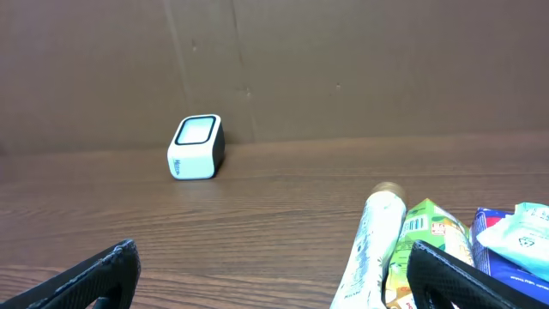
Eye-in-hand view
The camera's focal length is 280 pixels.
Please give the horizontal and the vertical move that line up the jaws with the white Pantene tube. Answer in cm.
The move is 7.3 cm right and 13.1 cm down.
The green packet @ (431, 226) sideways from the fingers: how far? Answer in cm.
Probably 15.9 cm right.
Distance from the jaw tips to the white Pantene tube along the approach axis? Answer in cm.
Something like 9.3 cm.
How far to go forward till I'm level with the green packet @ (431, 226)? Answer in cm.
Close to 15.0 cm.
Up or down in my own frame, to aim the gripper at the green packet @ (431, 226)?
In the gripper frame, the vertical direction toward the green packet @ (431, 226) is down.
